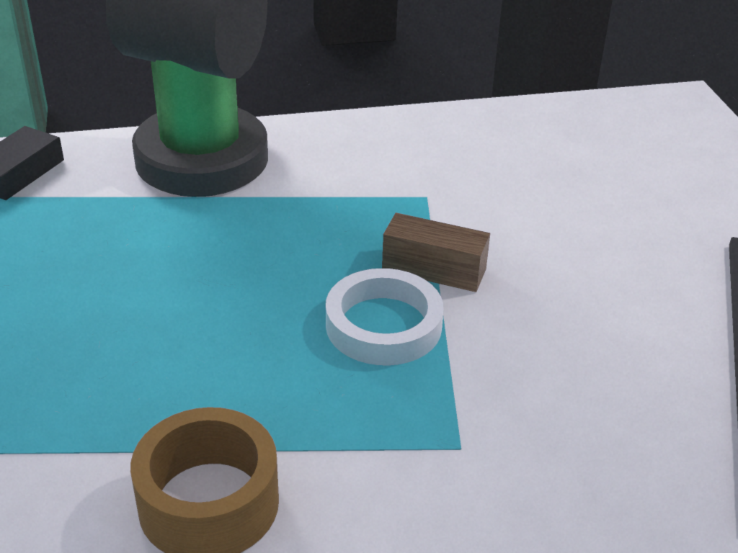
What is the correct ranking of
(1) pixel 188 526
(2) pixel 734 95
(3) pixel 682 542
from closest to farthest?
(1) pixel 188 526 < (3) pixel 682 542 < (2) pixel 734 95

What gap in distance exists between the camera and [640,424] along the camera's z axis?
2.740 ft

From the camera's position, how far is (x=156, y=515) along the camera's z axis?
27.64 inches

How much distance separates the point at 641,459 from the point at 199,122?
54.2 cm

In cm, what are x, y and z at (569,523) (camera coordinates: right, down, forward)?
(14.6, 18.1, 75.6)

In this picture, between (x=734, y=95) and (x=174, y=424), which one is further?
(x=734, y=95)

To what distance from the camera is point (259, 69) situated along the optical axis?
9.567 feet

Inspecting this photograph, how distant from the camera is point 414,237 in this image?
952 millimetres

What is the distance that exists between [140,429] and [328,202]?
1.142 feet

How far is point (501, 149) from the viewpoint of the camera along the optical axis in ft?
3.809

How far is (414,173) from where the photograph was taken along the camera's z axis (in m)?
1.119

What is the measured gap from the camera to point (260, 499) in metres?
0.713

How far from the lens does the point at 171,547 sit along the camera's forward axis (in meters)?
0.717

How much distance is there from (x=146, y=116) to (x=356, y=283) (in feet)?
6.257

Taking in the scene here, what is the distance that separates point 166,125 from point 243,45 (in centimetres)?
12.0

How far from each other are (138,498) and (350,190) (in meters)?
0.469

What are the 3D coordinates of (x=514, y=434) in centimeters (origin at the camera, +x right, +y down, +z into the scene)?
(11.6, 12.6, 82.3)

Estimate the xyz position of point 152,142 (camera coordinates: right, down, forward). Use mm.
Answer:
(-227, -141, 1087)

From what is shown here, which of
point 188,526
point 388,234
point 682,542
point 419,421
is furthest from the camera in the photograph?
point 388,234

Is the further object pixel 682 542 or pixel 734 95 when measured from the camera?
pixel 734 95

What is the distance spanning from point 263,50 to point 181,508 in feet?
8.056

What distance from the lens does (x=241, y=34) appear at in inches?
39.58
